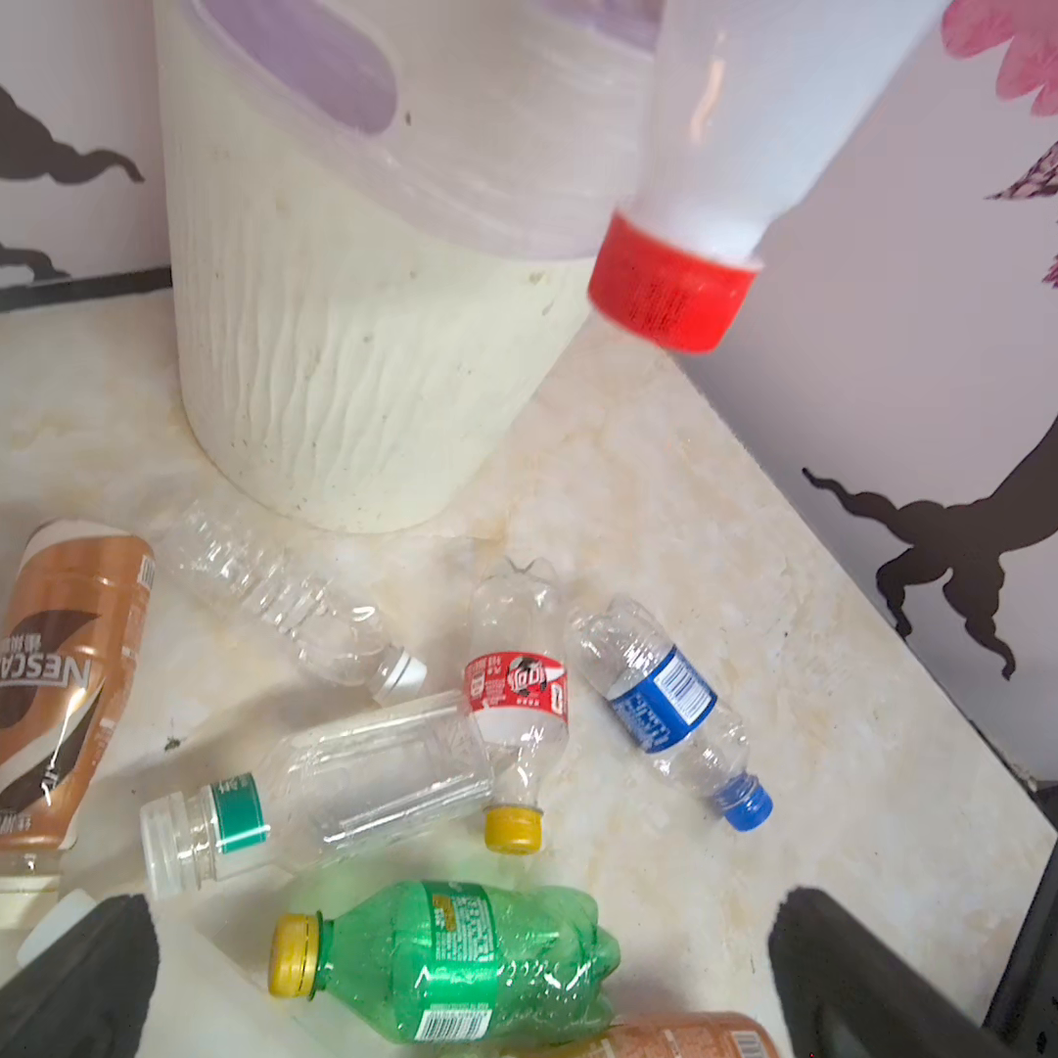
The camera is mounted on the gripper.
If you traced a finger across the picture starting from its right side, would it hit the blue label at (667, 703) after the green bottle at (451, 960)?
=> No
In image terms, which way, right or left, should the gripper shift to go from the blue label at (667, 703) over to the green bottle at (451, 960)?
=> Left
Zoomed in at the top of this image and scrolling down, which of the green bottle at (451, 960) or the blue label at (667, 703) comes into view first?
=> The blue label
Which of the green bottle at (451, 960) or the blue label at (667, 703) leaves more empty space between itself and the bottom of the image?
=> The blue label
